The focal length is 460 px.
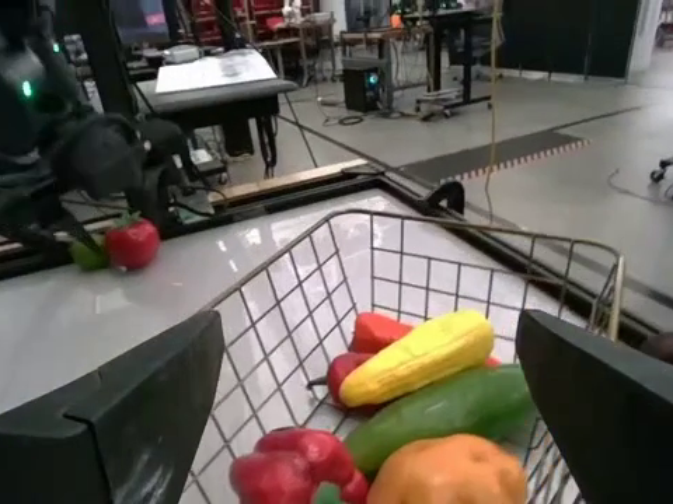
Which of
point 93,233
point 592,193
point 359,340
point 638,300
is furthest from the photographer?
point 592,193

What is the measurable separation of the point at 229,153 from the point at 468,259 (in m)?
3.202

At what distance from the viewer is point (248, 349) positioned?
43.6cm

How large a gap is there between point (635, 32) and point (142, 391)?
5811mm

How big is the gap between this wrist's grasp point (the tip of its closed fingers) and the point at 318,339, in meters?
0.311

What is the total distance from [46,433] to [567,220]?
268.9 cm

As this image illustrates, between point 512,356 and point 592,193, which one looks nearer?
point 512,356

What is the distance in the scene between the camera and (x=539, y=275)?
0.481 m

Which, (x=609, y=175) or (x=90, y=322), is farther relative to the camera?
(x=609, y=175)

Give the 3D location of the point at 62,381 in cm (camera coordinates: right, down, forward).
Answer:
(-25.7, 12.2, 41.7)

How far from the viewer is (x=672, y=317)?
1.717 metres

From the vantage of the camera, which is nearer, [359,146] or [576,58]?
[359,146]

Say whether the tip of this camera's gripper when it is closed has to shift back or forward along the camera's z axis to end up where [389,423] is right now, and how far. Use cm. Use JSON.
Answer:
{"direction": "forward", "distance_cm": 19.0}

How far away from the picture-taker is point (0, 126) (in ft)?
1.039

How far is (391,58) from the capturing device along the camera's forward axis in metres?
4.670

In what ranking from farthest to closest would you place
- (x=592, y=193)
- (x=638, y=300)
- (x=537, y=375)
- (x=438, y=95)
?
(x=438, y=95) > (x=592, y=193) > (x=638, y=300) > (x=537, y=375)

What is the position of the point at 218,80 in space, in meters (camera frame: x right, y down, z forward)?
(-0.281, -0.407, 1.069)

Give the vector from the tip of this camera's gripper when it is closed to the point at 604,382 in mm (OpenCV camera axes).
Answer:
(37, 3, -32)

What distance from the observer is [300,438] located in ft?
0.874

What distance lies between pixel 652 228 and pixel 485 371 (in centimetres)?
242.2

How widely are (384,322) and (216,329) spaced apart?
11.66 inches

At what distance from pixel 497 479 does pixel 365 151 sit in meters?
3.597

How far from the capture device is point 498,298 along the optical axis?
46.9cm

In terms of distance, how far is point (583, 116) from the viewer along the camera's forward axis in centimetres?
399.4

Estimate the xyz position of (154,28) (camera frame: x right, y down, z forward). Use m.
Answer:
(-0.411, -0.506, 1.015)

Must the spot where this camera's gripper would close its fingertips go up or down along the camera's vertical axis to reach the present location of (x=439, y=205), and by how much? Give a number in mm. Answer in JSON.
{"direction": "up", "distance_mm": 87}

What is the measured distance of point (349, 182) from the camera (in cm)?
77.3
